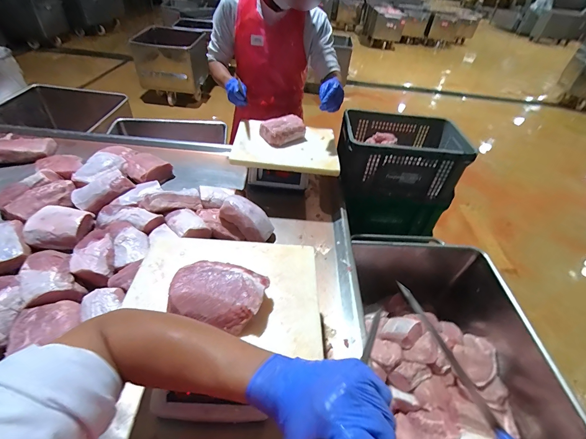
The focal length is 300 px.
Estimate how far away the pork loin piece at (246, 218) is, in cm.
93.9
